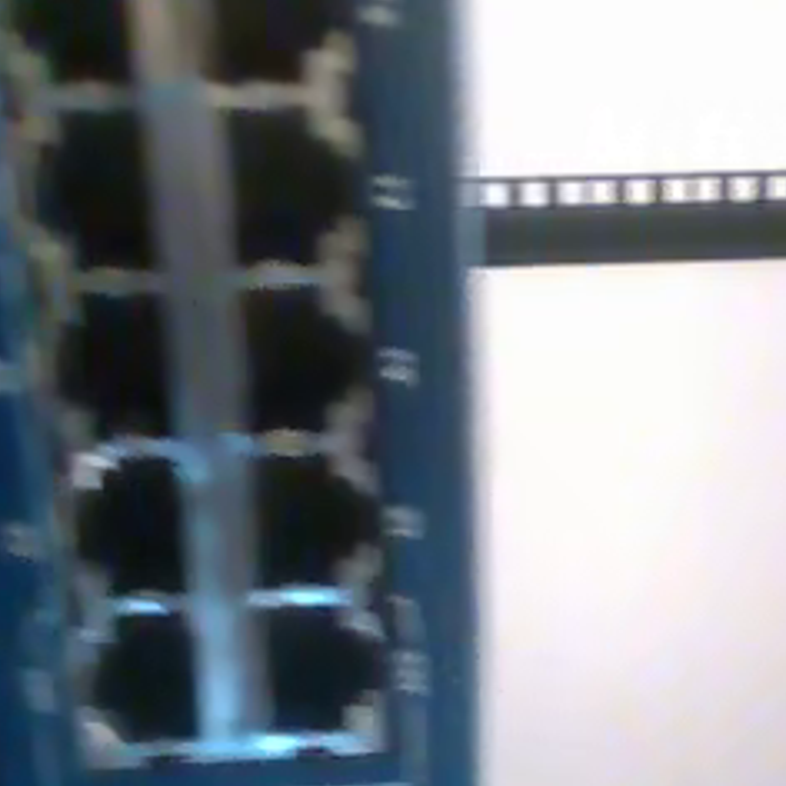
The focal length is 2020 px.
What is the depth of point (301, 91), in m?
0.155
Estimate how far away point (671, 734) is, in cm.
434.8
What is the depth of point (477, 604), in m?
0.176
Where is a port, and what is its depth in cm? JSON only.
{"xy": [308, 364], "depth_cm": 16.5}
